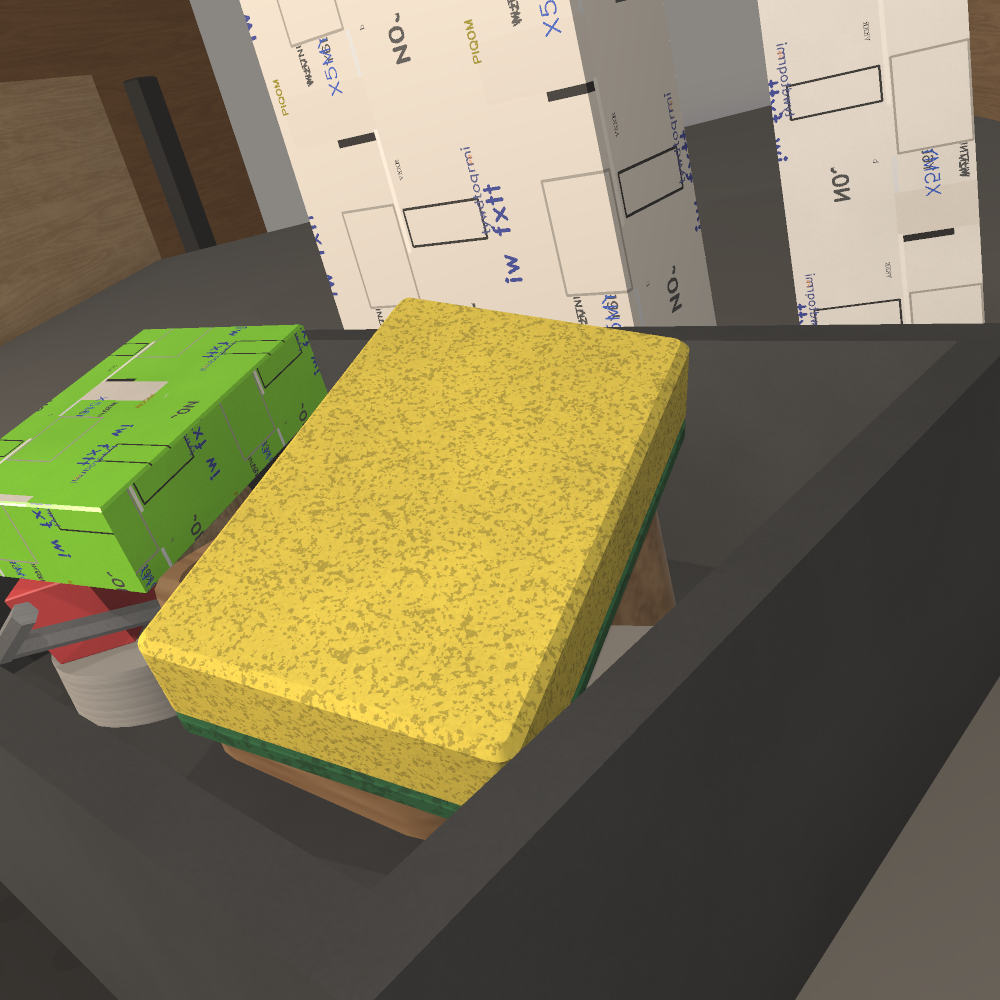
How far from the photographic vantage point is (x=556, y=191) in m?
0.366

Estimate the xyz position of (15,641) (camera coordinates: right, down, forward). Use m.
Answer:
(-0.126, 0.037, 0.260)

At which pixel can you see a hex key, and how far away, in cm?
(66, 631), 27.9 cm

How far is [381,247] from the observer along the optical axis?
43.6 centimetres

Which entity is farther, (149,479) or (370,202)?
(370,202)

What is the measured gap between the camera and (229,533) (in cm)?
19.1

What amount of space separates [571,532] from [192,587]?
0.070 metres

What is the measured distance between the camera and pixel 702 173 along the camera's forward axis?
1012 millimetres

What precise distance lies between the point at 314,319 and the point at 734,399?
609 millimetres

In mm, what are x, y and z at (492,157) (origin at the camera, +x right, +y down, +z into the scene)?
(-3, -129, 377)

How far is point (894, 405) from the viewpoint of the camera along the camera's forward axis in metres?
0.199

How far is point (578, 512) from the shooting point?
187mm

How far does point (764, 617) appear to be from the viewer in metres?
0.149

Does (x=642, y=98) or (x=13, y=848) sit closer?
(x=13, y=848)

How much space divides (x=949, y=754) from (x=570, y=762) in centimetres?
12.5

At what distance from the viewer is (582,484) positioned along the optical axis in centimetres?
19.2

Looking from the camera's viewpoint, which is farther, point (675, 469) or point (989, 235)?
point (989, 235)

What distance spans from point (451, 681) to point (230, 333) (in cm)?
20.2
